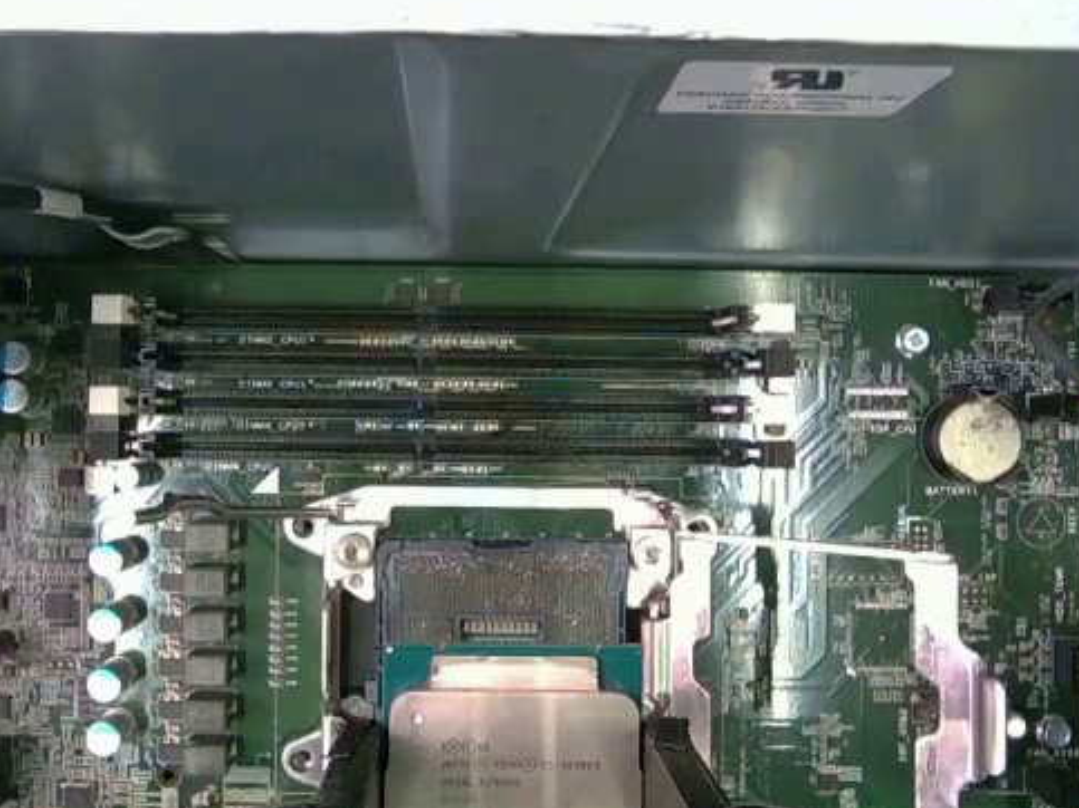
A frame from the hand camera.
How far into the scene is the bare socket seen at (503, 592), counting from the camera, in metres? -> Looks like 0.21 m.
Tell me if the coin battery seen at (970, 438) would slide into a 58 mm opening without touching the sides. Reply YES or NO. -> YES.
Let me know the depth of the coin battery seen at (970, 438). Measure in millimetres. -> Maybe 210 mm.
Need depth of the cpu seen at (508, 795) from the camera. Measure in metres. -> 0.15 m or so.
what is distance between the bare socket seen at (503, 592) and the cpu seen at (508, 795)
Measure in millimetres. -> I get 65 mm.
